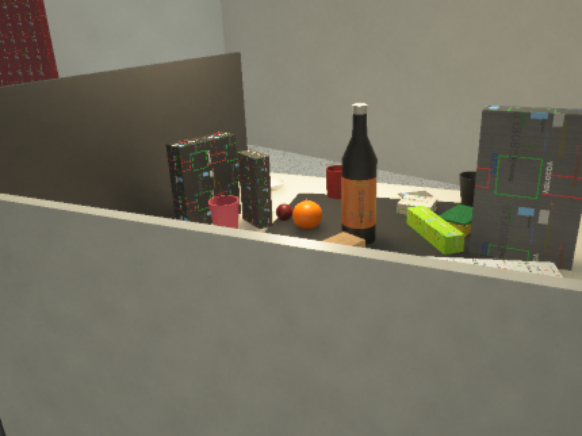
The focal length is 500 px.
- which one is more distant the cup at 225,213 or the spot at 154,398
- The cup at 225,213.
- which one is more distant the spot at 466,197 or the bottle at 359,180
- The spot at 466,197.
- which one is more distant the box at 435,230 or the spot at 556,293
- The box at 435,230.
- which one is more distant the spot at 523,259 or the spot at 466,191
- The spot at 466,191.
